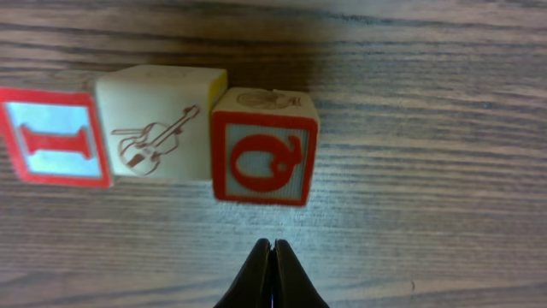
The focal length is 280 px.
Can you tell how far point x=251, y=44 is from the camera? In cm, please. Answer: 9.5 centimetres
Which is at a greater distance from the camera, point x=198, y=257 or point x=510, y=120? Answer: point x=198, y=257
How far is point x=529, y=35 from me, looking through this camera? In cm, please. Answer: 9.1 centimetres
Which is at a greater distance from the camera, point x=544, y=205 or point x=45, y=162? Answer: point x=544, y=205
What's the range from the camera to point x=520, y=144? In cm, please. Answer: 10.7 centimetres
